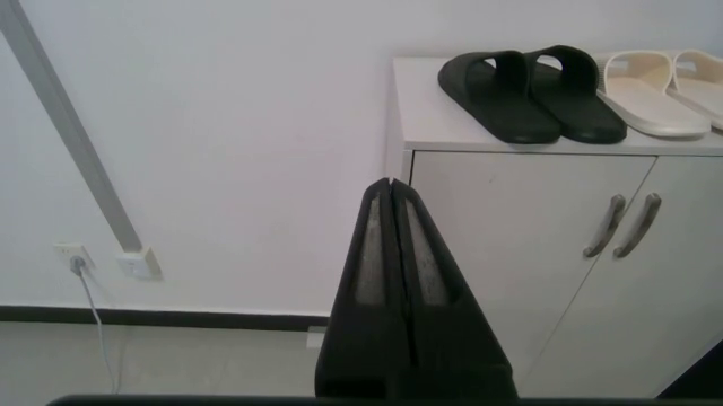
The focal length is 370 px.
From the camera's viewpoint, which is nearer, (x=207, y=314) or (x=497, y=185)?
(x=497, y=185)

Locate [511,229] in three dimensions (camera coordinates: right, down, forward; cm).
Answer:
(15.9, 2.2, 37.5)

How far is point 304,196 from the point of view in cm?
65.7

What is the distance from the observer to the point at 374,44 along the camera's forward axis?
50.6 cm

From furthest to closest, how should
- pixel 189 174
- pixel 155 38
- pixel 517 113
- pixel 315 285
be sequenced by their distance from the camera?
pixel 315 285
pixel 189 174
pixel 155 38
pixel 517 113

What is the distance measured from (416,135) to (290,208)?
1.322 feet

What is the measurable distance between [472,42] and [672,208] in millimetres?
316

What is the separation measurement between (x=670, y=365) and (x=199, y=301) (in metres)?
0.901

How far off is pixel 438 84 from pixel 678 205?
0.908ft

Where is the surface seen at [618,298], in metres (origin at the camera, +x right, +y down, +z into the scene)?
(0.331, 0.114, 0.453)

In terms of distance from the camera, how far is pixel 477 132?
12.80 inches

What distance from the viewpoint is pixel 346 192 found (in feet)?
2.128

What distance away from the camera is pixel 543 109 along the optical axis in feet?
1.130

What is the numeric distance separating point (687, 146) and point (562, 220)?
123 mm

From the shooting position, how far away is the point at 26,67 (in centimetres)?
51.1

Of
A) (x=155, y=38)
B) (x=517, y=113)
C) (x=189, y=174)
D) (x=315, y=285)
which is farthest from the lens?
(x=315, y=285)

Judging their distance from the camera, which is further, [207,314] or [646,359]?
[207,314]

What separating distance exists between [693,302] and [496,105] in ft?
1.281

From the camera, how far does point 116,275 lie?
791mm

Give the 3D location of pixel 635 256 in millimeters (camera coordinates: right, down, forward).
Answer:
(315, 55, 406)

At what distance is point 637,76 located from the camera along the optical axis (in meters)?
0.406

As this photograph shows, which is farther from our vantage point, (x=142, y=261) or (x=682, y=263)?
(x=142, y=261)

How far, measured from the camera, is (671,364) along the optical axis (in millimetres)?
554
